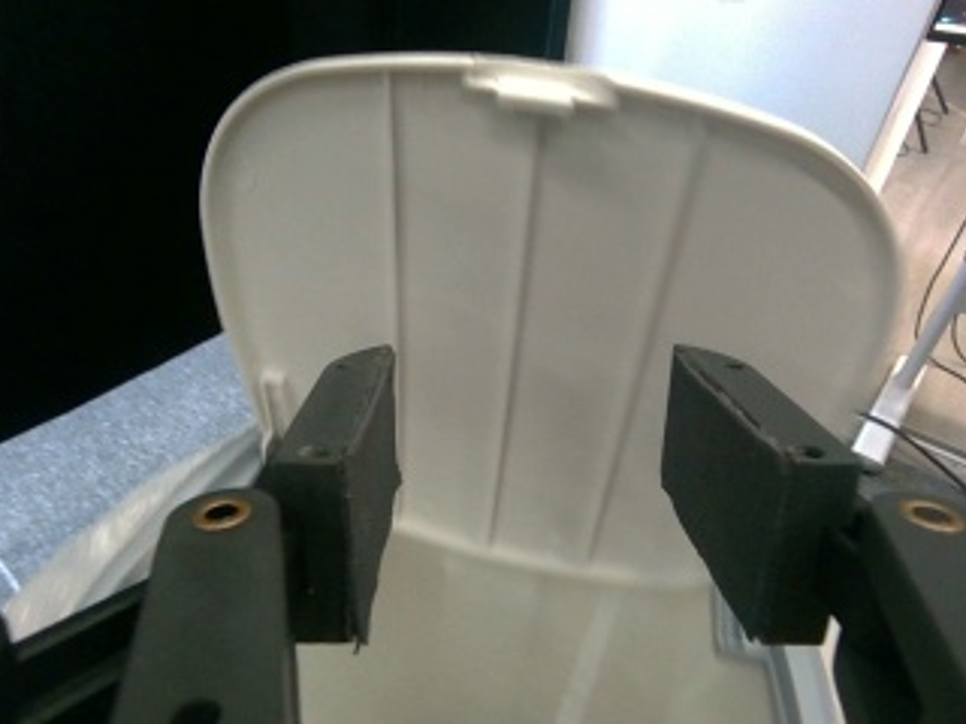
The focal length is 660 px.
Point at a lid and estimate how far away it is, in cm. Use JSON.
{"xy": [517, 218], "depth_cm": 15.2}
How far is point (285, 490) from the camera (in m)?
0.072
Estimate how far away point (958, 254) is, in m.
2.262
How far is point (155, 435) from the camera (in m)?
1.445
